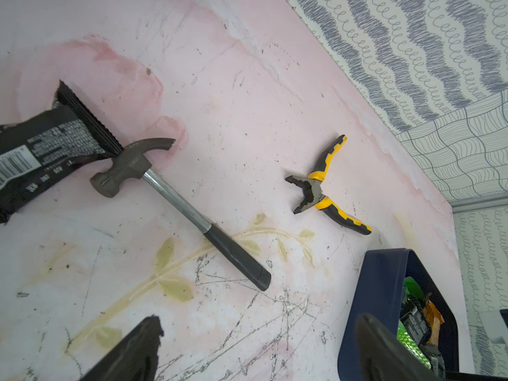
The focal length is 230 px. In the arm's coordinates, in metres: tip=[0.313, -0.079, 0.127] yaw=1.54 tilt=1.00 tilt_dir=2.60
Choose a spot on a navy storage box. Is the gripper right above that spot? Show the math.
Navy storage box: at (389, 265)
Spot straight below the gripper: (173, 311)
Gap right in the picture ≈ 0.270 m
Gap up in the picture ≈ 0.042 m
Picture right, in the arm's axes = (cos(yaw), sin(yaw)) = (cos(1.54), sin(1.54)) = (0.031, 1.000)
Picture up, in the arm's axes = (-sin(yaw), cos(yaw)) = (-1.000, 0.031)
Move = gap right × picture right + gap up × picture up = 0.270 × (0.031, 1.000) + 0.042 × (-1.000, 0.031) = (-0.034, 0.271) m
Goal = tip + move = (0.313, -0.079) + (-0.034, 0.271) = (0.279, 0.192) m
Distance to move = √((-0.034)² + 0.271²) = 0.273 m
Lined up (within 0.02 m)? 0.273 ≥ 0.02, so no
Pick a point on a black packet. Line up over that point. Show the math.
Black packet: at (0, 165)
Spot straight below the gripper: (173, 311)
Gap right in the picture ≈ -0.107 m
Gap up in the picture ≈ 0.073 m
Picture right, in the arm's axes = (cos(yaw), sin(yaw)) = (cos(1.54), sin(1.54)) = (0.031, 1.000)
Picture up, in the arm's axes = (-sin(yaw), cos(yaw)) = (-1.000, 0.031)
Move = gap right × picture right + gap up × picture up = -0.107 × (0.031, 1.000) + 0.073 × (-1.000, 0.031) = (-0.076, -0.105) m
Goal = tip + move = (0.313, -0.079) + (-0.076, -0.105) = (0.237, -0.184) m
Distance to move = √((-0.076)² + (-0.105)²) = 0.130 m
Lined up before moving (within 0.02 m)? 0.130 ≥ 0.02, so no
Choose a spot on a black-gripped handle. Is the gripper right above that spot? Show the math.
Black-gripped handle: at (218, 237)
Spot straight below the gripper: (173, 311)
Gap right in the picture ≈ 0.027 m
Gap up in the picture ≈ 0.054 m
Picture right, in the arm's axes = (cos(yaw), sin(yaw)) = (cos(1.54), sin(1.54)) = (0.031, 1.000)
Picture up, in the arm's axes = (-sin(yaw), cos(yaw)) = (-1.000, 0.031)
Move = gap right × picture right + gap up × picture up = 0.027 × (0.031, 1.000) + 0.054 × (-1.000, 0.031) = (-0.053, 0.029) m
Goal = tip + move = (0.313, -0.079) + (-0.053, 0.029) = (0.260, -0.050) m
Distance to move = √((-0.053)² + 0.029²) = 0.060 m
Lined up (within 0.02 m)? 0.060 ≥ 0.02, so no
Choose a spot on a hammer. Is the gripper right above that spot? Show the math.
Hammer: at (132, 165)
Spot straight below the gripper: (173, 311)
Gap right in the picture ≈ -0.048 m
Gap up in the picture ≈ 0.094 m
Picture right, in the arm's axes = (cos(yaw), sin(yaw)) = (cos(1.54), sin(1.54)) = (0.031, 1.000)
Picture up, in the arm's axes = (-sin(yaw), cos(yaw)) = (-1.000, 0.031)
Move = gap right × picture right + gap up × picture up = -0.048 × (0.031, 1.000) + 0.094 × (-1.000, 0.031) = (-0.095, -0.045) m
Goal = tip + move = (0.313, -0.079) + (-0.095, -0.045) = (0.218, -0.124) m
Distance to move = √((-0.095)² + (-0.045)²) = 0.105 m
Lined up (within 0.02 m)? 0.105 ≥ 0.02, so no
